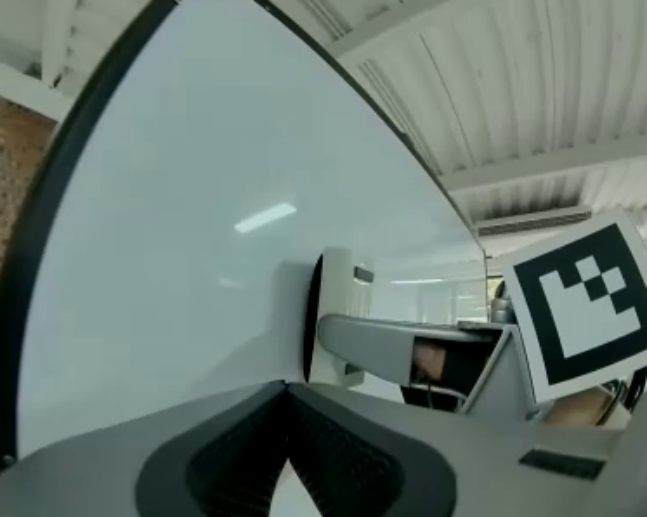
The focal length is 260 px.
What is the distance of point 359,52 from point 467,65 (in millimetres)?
756

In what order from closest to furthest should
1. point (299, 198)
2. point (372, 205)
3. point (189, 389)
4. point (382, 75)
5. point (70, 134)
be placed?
point (70, 134)
point (189, 389)
point (299, 198)
point (372, 205)
point (382, 75)

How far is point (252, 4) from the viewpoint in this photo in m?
0.228

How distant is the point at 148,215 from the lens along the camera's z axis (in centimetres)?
14.7

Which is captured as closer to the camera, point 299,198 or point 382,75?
point 299,198

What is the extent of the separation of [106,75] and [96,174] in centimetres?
7.3

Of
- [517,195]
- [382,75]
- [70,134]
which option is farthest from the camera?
[517,195]

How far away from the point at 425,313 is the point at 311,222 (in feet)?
1.073

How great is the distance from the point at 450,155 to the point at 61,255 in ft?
9.050

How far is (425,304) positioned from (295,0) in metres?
1.620

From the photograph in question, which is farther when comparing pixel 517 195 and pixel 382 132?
pixel 517 195

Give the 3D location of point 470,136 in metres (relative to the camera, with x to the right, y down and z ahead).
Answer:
(1.288, -1.024, 2.015)

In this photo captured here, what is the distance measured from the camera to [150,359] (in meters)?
0.141

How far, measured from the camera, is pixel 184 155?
16.8 cm

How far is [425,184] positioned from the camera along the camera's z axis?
561 millimetres

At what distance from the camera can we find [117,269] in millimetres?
130

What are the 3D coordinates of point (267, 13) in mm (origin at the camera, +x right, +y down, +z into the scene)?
(-60, -306, 246)

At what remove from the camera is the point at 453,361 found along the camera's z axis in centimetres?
13.6

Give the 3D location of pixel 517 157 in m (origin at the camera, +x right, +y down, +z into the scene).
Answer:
(1.871, -0.928, 2.155)

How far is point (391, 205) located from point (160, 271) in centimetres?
34.7

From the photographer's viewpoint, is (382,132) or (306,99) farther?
(382,132)

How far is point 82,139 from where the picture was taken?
4.38 inches

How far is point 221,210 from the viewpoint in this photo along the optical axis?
0.622 ft
